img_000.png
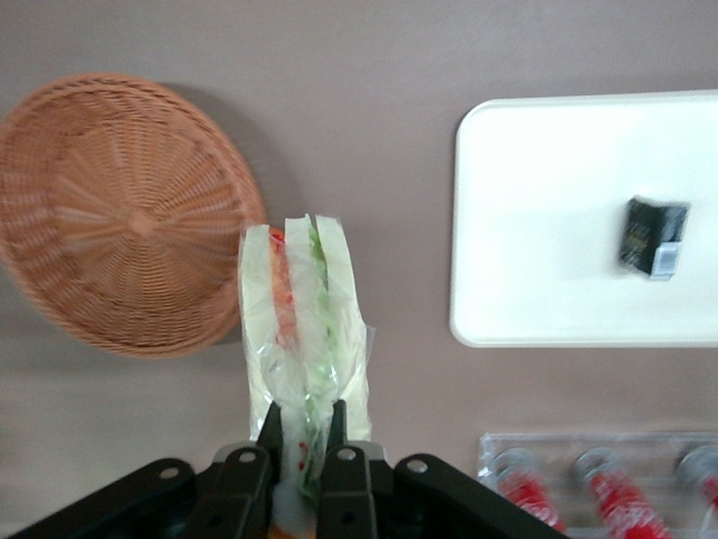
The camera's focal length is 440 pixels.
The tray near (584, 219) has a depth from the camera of 18.1 inches.
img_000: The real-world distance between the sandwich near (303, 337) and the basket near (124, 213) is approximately 16.3 inches.
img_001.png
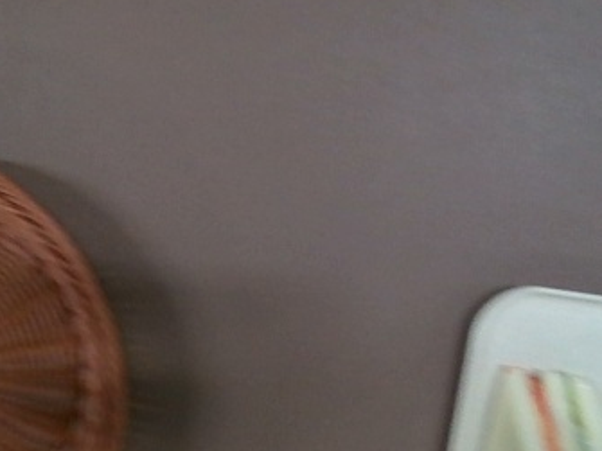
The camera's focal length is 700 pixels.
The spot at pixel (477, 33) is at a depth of 16.5 inches.
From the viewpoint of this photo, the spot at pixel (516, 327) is 16.9 inches away.
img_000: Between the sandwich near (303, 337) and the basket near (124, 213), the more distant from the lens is the basket.
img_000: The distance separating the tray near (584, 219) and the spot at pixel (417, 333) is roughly 8.7 inches.
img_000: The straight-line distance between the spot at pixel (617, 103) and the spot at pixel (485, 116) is 5.0 inches.
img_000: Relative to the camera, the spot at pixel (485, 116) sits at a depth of 17.0 inches.
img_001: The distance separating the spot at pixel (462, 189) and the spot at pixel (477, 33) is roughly 3.5 inches.
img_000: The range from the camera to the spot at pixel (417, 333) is 20.5 inches.
